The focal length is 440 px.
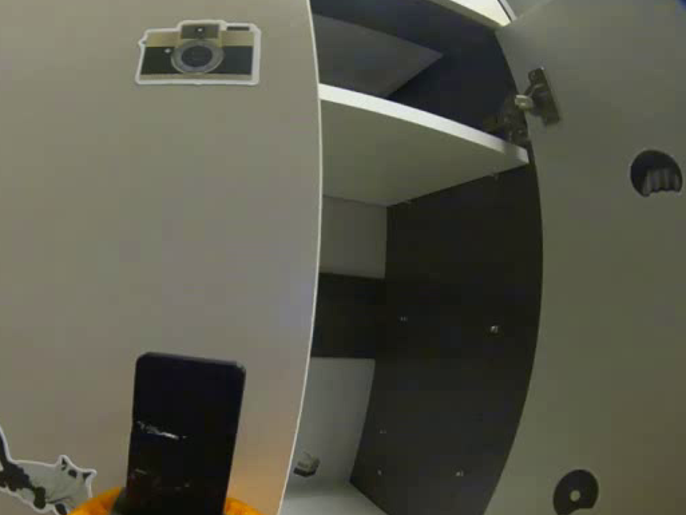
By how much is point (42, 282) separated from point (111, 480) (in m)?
0.097

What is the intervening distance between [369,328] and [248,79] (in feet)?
1.337

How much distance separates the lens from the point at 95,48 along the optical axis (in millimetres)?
146

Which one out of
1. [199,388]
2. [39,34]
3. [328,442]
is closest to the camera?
[199,388]

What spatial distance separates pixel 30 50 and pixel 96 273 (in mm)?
124

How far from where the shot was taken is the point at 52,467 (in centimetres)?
12.0

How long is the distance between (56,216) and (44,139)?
0.038 m

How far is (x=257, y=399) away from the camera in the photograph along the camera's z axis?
0.509 feet

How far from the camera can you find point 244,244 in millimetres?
161

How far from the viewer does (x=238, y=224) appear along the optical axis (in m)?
0.161

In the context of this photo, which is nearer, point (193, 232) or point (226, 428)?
point (226, 428)

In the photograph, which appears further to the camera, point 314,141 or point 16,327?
point 314,141

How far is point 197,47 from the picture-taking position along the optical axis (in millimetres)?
165

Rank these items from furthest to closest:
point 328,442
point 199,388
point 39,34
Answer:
point 328,442 → point 39,34 → point 199,388

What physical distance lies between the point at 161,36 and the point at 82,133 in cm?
6.6

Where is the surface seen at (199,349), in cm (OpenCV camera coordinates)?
(-5.2, 3.9, 14.8)

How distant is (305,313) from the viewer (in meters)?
0.166

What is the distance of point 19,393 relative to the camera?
11.8cm

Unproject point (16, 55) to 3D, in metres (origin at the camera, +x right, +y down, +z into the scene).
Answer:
(-0.129, -0.111, 0.131)

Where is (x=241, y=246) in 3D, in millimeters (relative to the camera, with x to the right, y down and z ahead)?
(-39, -5, 161)

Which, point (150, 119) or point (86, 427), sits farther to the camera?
point (150, 119)

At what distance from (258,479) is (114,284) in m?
0.108

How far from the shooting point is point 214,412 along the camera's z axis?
0.376ft
